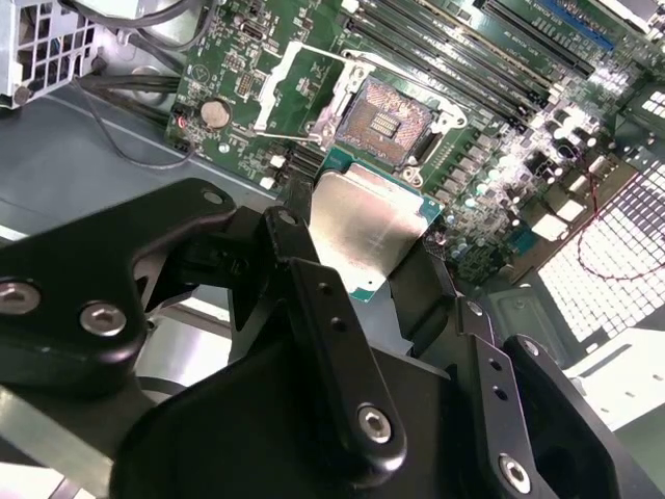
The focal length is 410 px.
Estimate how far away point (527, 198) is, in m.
0.332
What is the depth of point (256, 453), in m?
0.061
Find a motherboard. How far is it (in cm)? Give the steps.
Pixel: (485, 108)
Edges: (170, 141), (616, 141)
Apparent size = 616 - 170 = 446 px
Real size: about 33.1 cm
Distance = focal length * real size / apparent size = 410 * 33.1 / 446 = 30.4 cm
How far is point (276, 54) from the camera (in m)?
0.276
